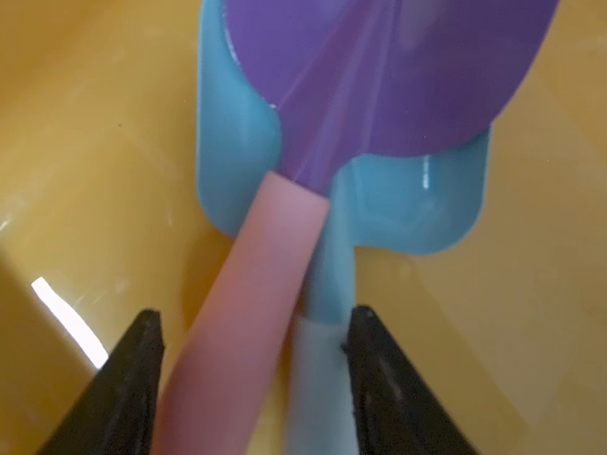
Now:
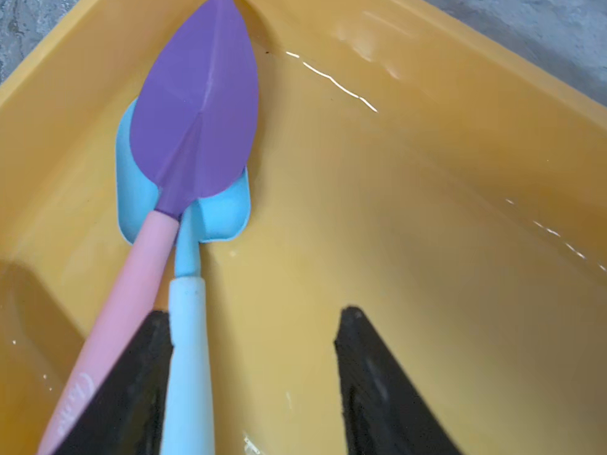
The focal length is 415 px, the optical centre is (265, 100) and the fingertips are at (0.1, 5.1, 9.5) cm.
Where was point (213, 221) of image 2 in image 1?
[385, 208]
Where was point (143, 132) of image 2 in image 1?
out of view
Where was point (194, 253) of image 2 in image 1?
[348, 270]
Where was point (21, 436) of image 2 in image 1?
out of view
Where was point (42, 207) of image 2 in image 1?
[20, 127]
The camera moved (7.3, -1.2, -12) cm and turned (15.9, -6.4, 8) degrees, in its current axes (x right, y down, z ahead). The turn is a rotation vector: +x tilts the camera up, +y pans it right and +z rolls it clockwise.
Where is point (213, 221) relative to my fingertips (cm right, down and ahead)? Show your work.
Match in image 1: (385, 208)
Lens distortion: small
With the camera's turn undone = (385, 208) rotated by (-15.9, 6.4, -8) degrees = (481, 327)
Shift in x = 481 - 213 = 268 px
Pixels from centre = 481 - 265 = 216 px
Depth = (focal length * move right - pixels from centre * move ahead) / shift = (415 * 7.3 - 216 * (-12)) / 268 = (3029.5 - (-2592)) / 268 = 5621.5 / 268 = 21.0 cm
Right of the camera ~ -2.6 cm
Down from the camera ~ 5.7 cm
Offset = (right, down, depth) - fingertips = (-2.6, 5.7, 21.0) - (0.1, 5.1, 9.5) = (-2.7, 0.6, 11.5) cm
Between the fingers? no
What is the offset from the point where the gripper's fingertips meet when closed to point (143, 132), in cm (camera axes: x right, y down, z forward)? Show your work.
Match in image 1: out of view, so can't triangulate
Estimated depth ~ 20.7 cm
Right of the camera = (x - centre x) * depth / focal length = (143 - 265) * 20.7 / 415 = -6.1 cm
Down from the camera = (y - centre y) * depth / focal length = (132 - 100) * 20.7 / 415 = 1.6 cm
Offset = (right, down, depth) - fingertips = (-6.1, 1.6, 20.7) - (0.1, 5.1, 9.5) = (-6.2, -3.5, 11.2) cm
Between the fingers? no
